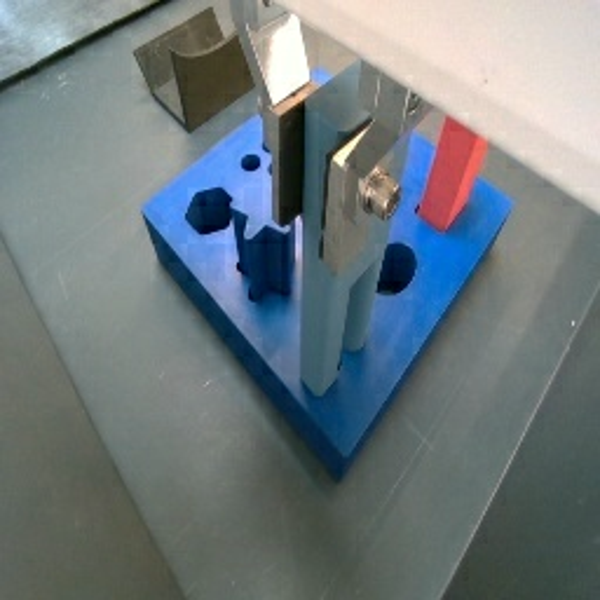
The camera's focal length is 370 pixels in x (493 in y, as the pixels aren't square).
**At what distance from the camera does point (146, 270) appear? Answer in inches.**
The depth is 13.6 in.

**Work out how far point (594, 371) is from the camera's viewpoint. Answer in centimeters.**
25.9 cm.

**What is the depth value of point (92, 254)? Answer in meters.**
Somewhere near 0.355 m.

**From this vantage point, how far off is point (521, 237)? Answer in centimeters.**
It's about 36.1 cm away.

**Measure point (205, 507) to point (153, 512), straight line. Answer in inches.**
They're about 1.4 in apart.

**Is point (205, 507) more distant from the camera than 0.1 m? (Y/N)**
Y.

